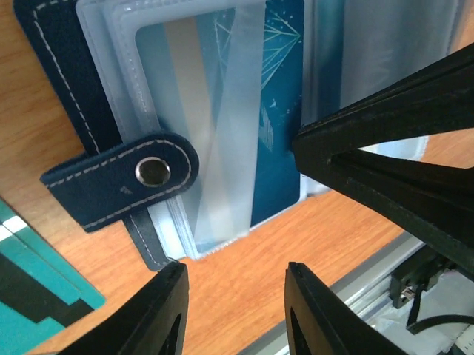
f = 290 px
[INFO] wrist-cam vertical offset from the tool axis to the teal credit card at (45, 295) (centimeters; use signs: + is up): -1.4
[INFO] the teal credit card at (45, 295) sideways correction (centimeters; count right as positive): -7.1
